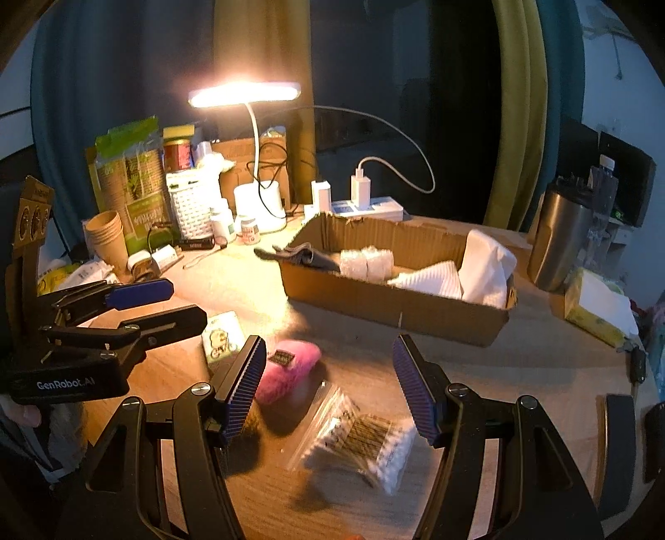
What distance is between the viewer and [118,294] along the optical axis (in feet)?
0.484

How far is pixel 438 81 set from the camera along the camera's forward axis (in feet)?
1.999

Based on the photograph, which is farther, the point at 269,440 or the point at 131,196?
the point at 131,196

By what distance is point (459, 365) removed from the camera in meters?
0.228

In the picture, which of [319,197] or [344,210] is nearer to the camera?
[319,197]

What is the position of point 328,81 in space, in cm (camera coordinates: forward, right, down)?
(55.2, -0.1, -51.2)

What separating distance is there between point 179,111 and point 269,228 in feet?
1.459

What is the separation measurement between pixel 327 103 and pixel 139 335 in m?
0.684

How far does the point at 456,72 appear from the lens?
582 mm

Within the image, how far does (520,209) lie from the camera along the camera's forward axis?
2.458 feet

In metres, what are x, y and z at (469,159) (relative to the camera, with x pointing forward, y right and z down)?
(0.751, 0.503, -0.402)

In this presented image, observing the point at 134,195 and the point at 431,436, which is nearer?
the point at 431,436

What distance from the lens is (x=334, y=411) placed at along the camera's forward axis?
0.596 ft

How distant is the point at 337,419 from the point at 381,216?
0.387 metres

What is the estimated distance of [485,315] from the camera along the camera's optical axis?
0.209 metres

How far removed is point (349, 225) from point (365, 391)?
22.7 cm

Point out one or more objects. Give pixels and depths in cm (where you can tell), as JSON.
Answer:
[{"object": "pink plush heart", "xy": [288, 367], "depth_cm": 20.8}, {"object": "cardboard box", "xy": [390, 299], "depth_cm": 24.5}, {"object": "bubble-wrap roll", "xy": [371, 261], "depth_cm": 31.5}, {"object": "grey sock", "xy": [304, 257], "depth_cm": 25.5}, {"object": "steel tumbler", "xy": [563, 240]}]

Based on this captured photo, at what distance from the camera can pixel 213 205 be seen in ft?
1.334
